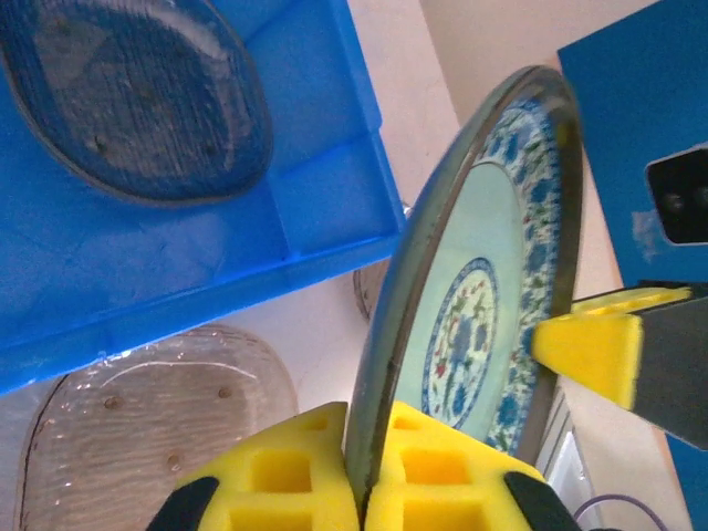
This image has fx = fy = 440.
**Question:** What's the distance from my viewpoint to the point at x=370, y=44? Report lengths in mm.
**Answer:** about 467 millimeters

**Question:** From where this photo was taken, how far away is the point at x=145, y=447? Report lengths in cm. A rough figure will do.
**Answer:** about 22 centimeters

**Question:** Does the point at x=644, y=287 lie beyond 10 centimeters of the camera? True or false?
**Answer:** true

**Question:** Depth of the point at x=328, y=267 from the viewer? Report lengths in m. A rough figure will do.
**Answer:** about 0.21 meters

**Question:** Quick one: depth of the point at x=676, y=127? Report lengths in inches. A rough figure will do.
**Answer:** about 21 inches

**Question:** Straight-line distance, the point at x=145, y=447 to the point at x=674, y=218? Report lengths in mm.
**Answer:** about 285 millimeters

